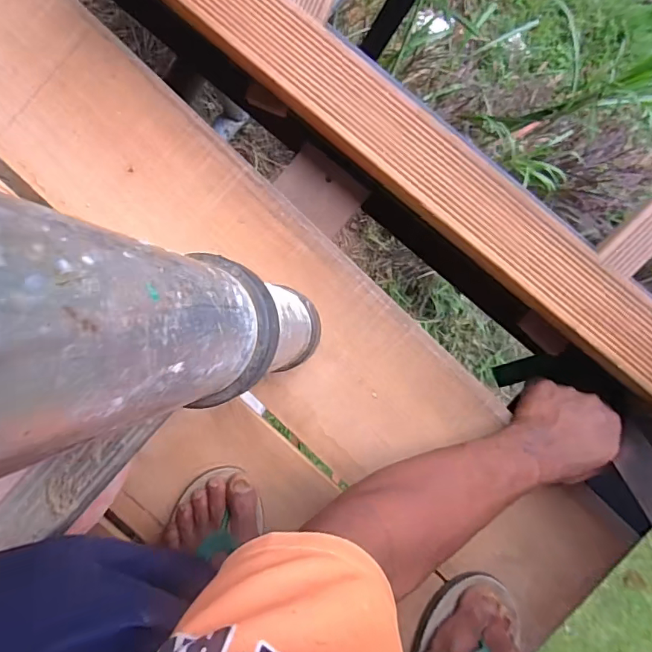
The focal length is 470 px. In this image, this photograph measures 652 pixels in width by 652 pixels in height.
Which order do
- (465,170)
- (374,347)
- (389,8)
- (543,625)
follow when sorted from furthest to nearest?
(389,8) > (543,625) > (374,347) > (465,170)

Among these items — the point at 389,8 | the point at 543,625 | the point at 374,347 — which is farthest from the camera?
the point at 389,8

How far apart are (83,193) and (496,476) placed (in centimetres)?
48.6

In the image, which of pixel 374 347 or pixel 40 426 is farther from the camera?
pixel 374 347

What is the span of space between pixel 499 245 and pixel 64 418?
43.5 centimetres

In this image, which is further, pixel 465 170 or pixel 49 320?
pixel 465 170

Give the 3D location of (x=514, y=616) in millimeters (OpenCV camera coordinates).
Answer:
(194, 302, 561)

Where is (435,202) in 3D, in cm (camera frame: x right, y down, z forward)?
(10.4, -12.1, 45.4)

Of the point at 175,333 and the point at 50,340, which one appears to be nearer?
the point at 50,340

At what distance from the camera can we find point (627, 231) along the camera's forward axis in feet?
1.745

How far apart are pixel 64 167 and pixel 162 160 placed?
109 millimetres

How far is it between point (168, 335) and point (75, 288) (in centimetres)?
4.9

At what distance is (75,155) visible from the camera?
1.516 feet

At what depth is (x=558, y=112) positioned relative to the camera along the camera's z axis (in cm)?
243.2

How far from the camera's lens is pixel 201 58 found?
667 millimetres

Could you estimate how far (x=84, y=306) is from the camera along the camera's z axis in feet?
0.349

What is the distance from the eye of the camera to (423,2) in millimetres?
2266

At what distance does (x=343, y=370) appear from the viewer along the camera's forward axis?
0.522m

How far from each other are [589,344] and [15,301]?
19.96 inches

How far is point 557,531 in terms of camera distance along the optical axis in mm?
547

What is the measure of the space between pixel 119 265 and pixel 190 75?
27.12 inches

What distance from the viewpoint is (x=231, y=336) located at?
21.5 centimetres

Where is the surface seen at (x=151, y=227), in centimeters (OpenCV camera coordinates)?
(-19.1, -10.8, 48.0)
